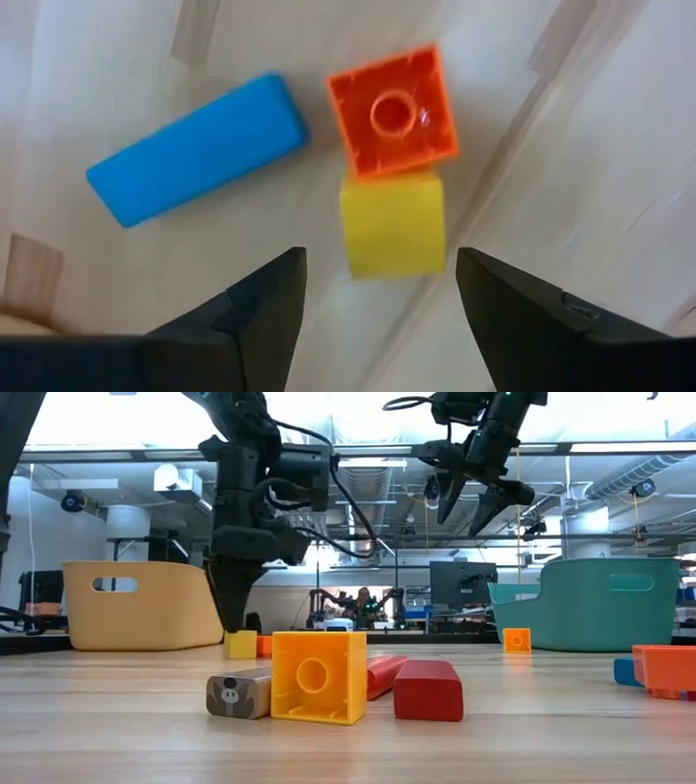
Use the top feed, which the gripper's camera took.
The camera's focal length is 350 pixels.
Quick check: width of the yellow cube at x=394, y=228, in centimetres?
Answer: Approx. 2.9 centimetres.
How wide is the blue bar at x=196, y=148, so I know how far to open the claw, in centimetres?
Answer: Approx. 2.4 centimetres.
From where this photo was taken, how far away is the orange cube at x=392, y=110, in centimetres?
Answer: Approx. 10.2 centimetres.
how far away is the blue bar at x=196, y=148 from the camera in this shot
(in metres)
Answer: Approx. 0.114 metres.
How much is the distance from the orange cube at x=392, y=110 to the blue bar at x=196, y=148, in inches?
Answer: Approx. 2.5 inches.
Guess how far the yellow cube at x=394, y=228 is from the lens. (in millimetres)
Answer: Approx. 104 millimetres.
